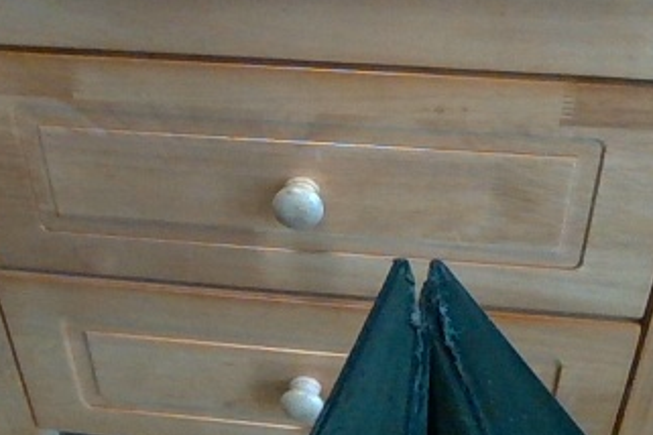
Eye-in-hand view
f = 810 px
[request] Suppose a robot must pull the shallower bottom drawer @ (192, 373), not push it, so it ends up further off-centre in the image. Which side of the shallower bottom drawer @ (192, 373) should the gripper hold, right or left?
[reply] Left
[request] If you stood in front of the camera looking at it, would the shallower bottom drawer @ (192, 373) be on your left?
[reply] No
